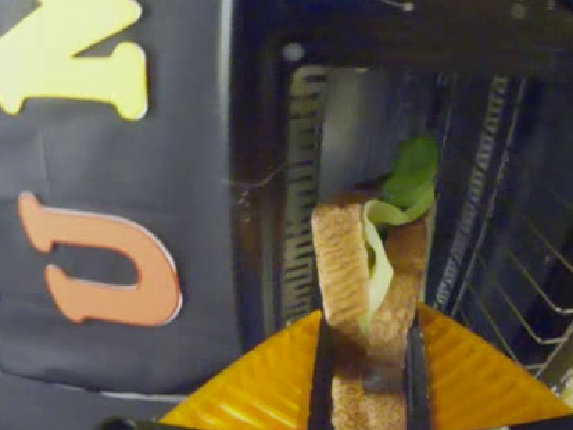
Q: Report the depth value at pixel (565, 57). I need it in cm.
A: 11.4cm or so.
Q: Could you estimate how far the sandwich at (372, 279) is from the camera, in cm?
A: About 13.2cm.
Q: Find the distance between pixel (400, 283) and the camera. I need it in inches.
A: I'd say 5.1in.
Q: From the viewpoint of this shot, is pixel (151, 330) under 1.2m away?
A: Yep.
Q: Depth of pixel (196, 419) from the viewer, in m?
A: Somewhere near 0.090m.
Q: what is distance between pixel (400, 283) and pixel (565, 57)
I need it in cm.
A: The distance is about 9.8cm.
